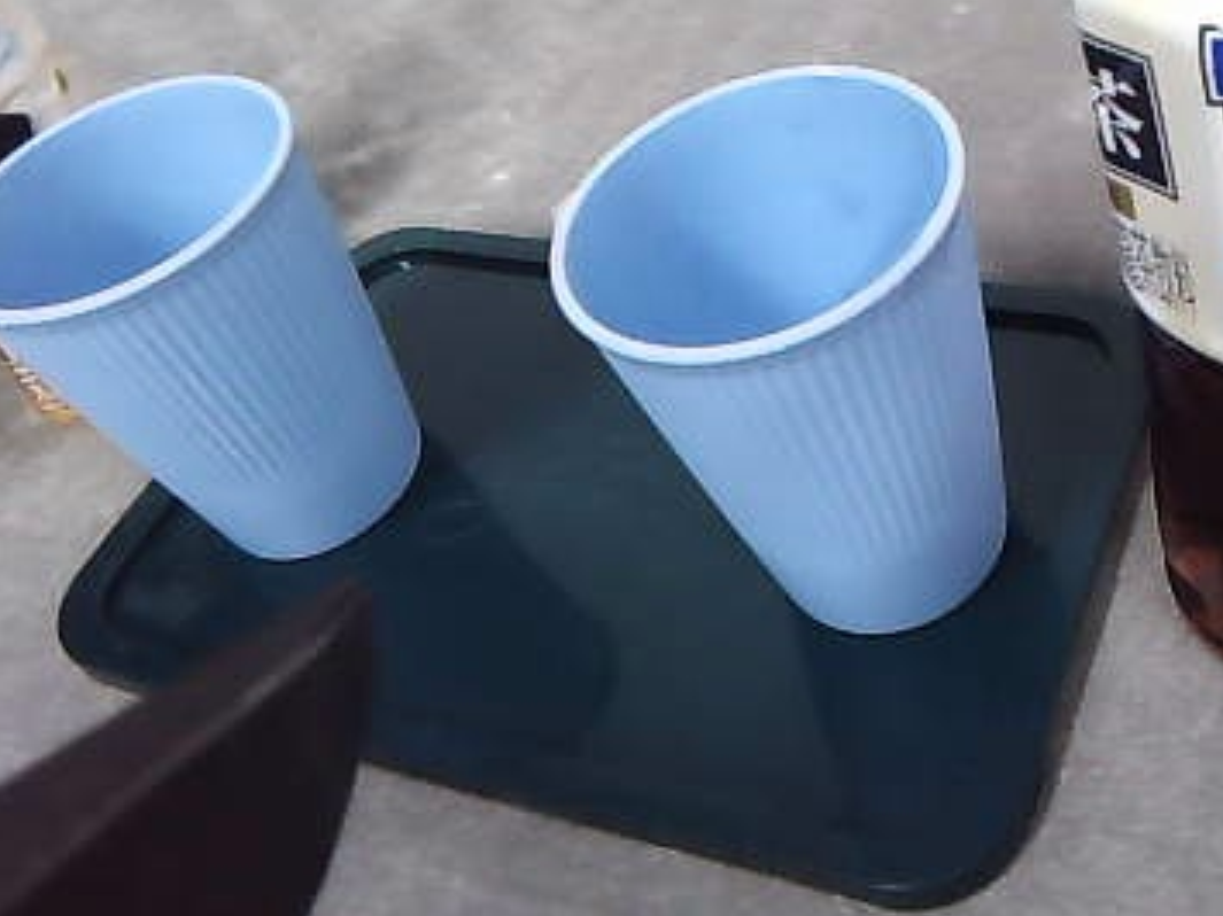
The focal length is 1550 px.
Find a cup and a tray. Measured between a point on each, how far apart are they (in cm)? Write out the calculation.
Cup: at (118, 242), depth ≈ 37.8 cm
Tray: at (594, 659), depth ≈ 35.9 cm
Difference across the image ≈ 15.3 cm
Depth difference = 37.8 - 35.9 = 1.9 cm
Distance = √(difference across the image² + depth difference²) = √(15.3² + 1.9²) = 15.4 cm
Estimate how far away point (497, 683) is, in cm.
36.1
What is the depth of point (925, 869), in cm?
30.2
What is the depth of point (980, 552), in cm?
33.9
